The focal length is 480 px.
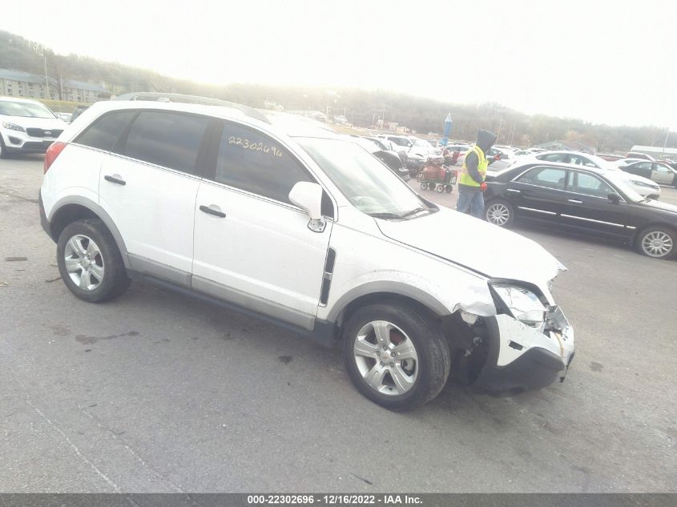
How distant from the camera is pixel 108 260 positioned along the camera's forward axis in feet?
13.4

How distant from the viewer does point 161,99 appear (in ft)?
13.9

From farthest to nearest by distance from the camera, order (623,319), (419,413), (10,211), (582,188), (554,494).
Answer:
(582,188), (10,211), (623,319), (419,413), (554,494)

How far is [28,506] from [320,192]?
222 centimetres

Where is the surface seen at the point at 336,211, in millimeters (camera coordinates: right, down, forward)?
(-16, -282, 3225)

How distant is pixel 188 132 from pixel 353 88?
7209 cm

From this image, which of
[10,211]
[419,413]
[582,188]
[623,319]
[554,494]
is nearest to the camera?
[554,494]

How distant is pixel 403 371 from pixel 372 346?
0.26 meters

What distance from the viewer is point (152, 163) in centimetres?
388

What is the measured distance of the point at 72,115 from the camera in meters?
21.9

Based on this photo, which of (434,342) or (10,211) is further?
(10,211)

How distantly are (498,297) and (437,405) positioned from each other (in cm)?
93

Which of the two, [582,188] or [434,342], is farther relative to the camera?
[582,188]

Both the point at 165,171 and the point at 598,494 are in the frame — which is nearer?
the point at 598,494

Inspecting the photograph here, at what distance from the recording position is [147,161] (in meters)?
3.92

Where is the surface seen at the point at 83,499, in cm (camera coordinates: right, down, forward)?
(-118, 114, 221)

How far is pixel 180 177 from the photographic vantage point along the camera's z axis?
12.2 feet

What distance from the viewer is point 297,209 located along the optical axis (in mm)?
3303

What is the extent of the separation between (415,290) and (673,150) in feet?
246

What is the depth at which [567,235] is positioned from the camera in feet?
33.7

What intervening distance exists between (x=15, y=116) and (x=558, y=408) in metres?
14.8

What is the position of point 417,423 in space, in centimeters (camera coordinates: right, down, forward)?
(50, 108, 305)

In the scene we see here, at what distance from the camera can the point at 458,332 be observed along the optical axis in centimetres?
297
